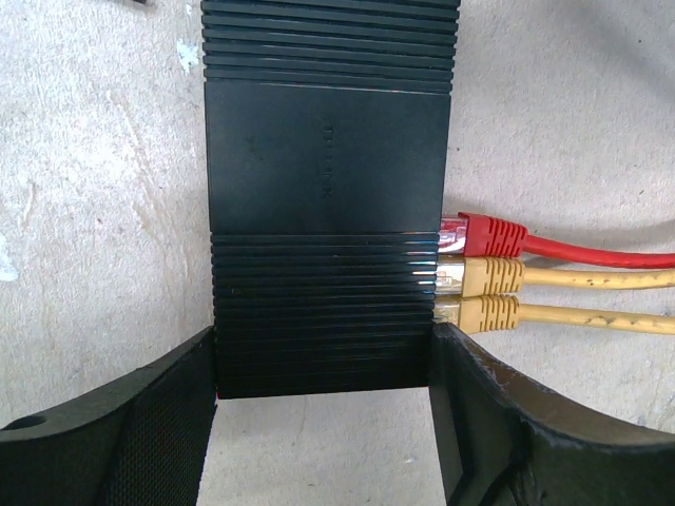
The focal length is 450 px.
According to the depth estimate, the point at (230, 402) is 16.5 cm from the camera.
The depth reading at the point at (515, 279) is 14.6 cm.
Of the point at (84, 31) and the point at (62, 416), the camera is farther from the point at (84, 31).
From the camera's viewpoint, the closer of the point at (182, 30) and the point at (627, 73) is the point at (182, 30).
